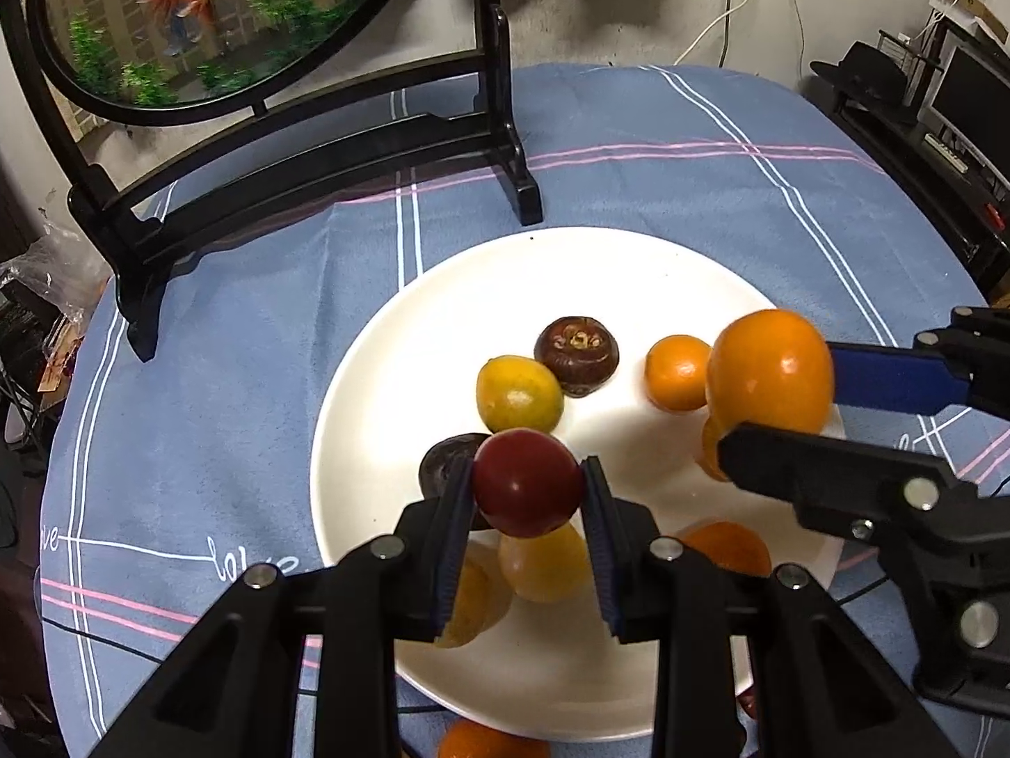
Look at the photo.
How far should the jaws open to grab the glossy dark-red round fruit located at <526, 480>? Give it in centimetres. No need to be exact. I'd put it at 3 centimetres.
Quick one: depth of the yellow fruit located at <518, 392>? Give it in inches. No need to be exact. Approximately 7 inches.
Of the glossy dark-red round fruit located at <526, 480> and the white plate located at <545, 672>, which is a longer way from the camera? The white plate is deeper.
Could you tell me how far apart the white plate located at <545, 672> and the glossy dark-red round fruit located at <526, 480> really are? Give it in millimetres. Estimated: 107 millimetres.
